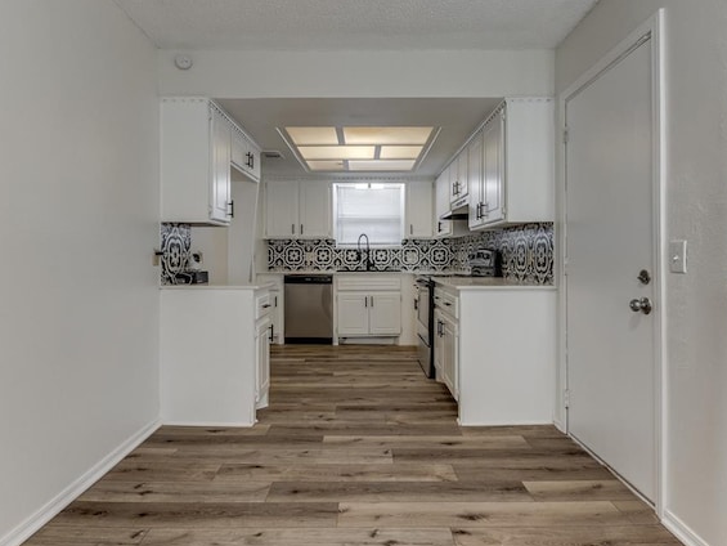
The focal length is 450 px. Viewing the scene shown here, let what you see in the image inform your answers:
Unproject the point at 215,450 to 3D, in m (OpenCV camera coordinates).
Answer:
(-0.86, 1.02, 2.61)

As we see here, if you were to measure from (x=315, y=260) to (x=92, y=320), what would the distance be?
403cm

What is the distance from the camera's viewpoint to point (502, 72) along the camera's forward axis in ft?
9.61

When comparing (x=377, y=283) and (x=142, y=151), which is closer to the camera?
(x=142, y=151)

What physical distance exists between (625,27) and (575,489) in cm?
224

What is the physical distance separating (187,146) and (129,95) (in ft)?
1.54

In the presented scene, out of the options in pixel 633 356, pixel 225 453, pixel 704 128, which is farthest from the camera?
pixel 225 453

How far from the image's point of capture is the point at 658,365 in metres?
1.88

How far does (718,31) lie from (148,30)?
2.88 metres

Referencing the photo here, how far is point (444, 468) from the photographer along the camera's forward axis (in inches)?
92.7

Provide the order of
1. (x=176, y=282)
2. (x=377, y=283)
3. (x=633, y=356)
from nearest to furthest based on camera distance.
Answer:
(x=633, y=356) < (x=176, y=282) < (x=377, y=283)

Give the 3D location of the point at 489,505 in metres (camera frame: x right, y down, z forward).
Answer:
(0.56, 1.03, 1.99)

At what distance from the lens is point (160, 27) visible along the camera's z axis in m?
2.66

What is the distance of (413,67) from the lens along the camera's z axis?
9.64ft

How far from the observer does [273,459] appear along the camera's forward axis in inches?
97.7

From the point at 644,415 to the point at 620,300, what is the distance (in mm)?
535

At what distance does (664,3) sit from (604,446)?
6.93 feet

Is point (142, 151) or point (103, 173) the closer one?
point (103, 173)

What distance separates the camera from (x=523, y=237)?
144 inches

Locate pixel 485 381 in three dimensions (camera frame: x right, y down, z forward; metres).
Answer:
(0.81, 0.72, 2.97)

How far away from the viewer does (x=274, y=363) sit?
4749 mm

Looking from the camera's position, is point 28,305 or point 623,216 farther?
point 623,216

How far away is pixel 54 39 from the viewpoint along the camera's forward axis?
6.38 feet
